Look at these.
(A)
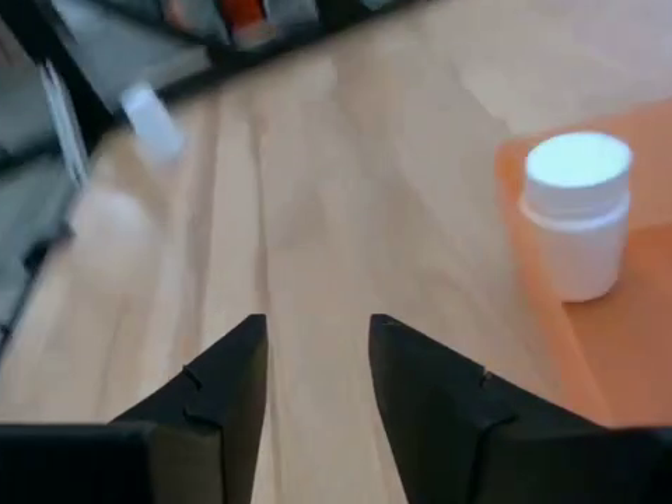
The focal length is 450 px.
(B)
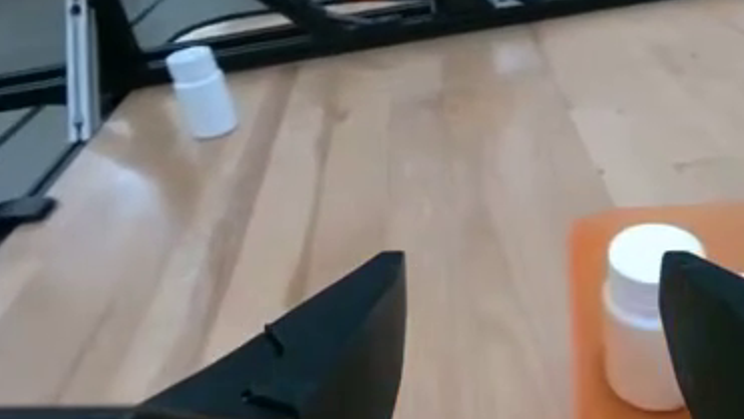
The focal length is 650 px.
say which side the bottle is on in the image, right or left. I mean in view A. Right
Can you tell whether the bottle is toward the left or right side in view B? Left
